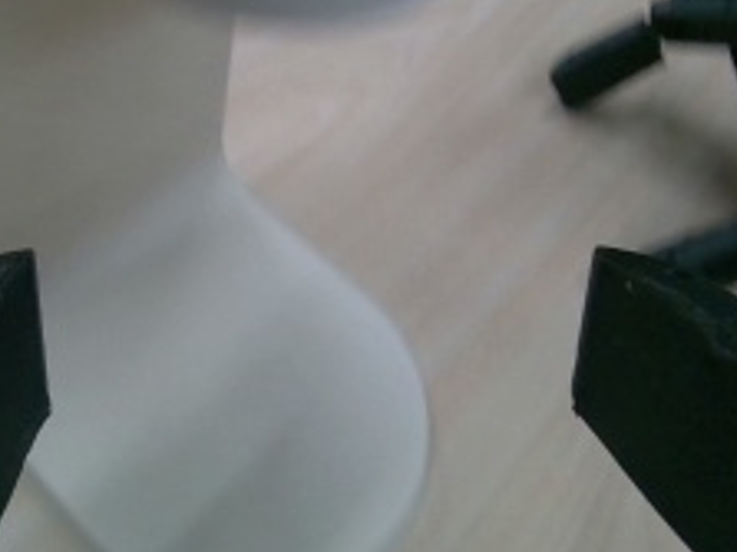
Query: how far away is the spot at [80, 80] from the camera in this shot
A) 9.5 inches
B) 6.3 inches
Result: B
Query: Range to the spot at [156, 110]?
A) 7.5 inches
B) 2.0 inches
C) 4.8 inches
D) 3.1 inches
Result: A
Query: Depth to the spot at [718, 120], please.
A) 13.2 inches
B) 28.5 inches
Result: A
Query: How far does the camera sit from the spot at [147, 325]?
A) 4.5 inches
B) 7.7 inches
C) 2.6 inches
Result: B
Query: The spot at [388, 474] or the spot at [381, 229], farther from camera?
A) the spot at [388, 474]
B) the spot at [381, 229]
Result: B
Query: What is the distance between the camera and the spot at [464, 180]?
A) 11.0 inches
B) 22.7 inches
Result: A
